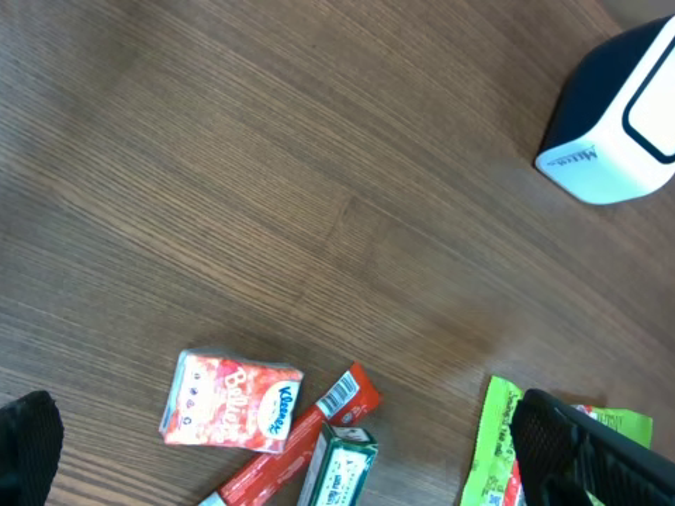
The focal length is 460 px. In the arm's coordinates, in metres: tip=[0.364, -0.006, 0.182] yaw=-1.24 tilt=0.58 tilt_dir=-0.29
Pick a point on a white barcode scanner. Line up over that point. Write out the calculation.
White barcode scanner: pixel (648, 89)
Where the gripper would land: (172, 311)
Error right in the image ≈ 0.321 m
Error up in the image ≈ 0.155 m
Image right, in the arm's axes = (cos(yaw), sin(yaw)) = (cos(-1.24), sin(-1.24)) = (0.325, -0.946)
Image up, in the arm's axes = (-sin(yaw), cos(yaw)) = (0.946, 0.325)
Move = error right × image right + error up × image up = 0.321 × (0.325, -0.946) + 0.155 × (0.946, 0.325) = (0.251, -0.253) m
New position = tip + move = (0.364, -0.006) + (0.251, -0.253) = (0.615, -0.259) m
Distance to move = √(0.251² + (-0.253)²) = 0.356 m
Lined up before moving (within 0.02 m)? 0.356 ≥ 0.02, so no
